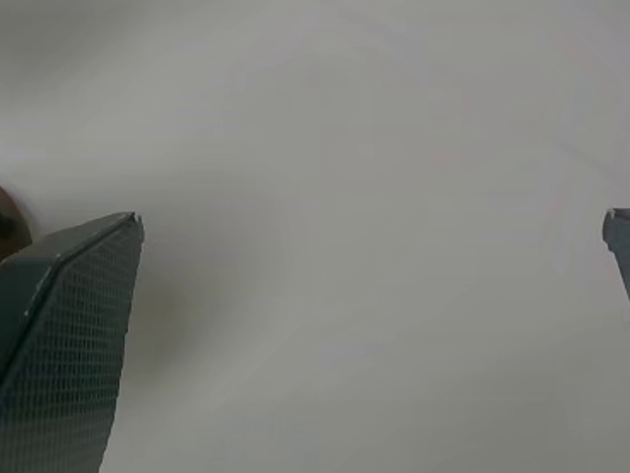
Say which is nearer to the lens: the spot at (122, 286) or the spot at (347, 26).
The spot at (122, 286).

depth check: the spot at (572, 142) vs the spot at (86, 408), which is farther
The spot at (572, 142).

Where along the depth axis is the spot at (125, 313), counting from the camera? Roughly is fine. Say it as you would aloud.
Ten centimetres.

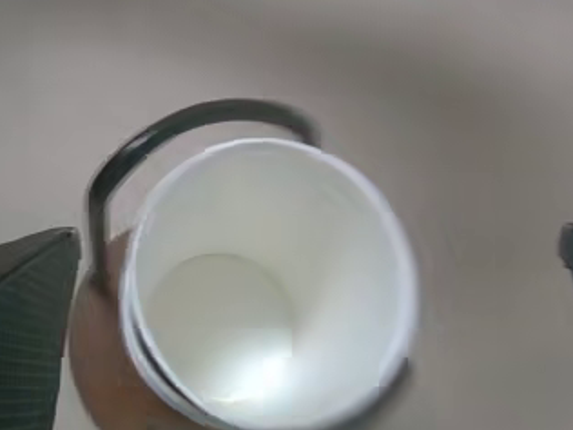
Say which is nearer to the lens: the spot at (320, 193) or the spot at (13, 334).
The spot at (13, 334).

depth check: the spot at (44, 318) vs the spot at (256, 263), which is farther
The spot at (256, 263).

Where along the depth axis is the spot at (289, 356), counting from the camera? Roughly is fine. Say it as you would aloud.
Twenty-nine centimetres.

